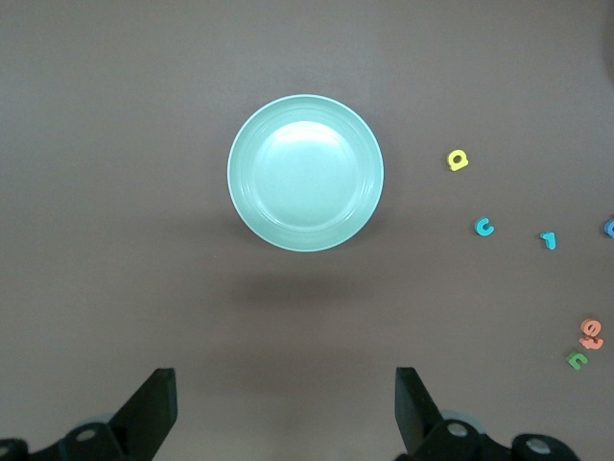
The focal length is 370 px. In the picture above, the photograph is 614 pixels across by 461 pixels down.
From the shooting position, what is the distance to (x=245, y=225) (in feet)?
1.672

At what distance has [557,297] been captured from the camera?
54.6 centimetres

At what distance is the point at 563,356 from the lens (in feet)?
1.862

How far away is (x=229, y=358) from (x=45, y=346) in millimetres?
270

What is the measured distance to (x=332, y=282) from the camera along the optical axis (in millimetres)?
531

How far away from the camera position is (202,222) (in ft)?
1.663

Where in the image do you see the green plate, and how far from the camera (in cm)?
(305, 173), 49.1 cm

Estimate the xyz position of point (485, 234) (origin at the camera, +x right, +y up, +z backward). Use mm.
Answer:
(247, 0, -520)

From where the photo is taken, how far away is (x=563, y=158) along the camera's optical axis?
0.501 m

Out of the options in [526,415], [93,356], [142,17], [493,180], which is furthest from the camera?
[526,415]

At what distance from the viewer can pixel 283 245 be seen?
492 millimetres

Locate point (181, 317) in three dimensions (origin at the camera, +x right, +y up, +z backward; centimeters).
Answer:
(-18.6, -12.0, -53.7)

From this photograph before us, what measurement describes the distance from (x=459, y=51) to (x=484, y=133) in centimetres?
11.0

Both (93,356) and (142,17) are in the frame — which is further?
(93,356)

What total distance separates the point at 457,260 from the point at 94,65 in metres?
0.543

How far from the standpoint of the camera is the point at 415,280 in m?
0.534

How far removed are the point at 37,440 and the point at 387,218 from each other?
2.077 ft

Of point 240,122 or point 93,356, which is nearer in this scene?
point 240,122
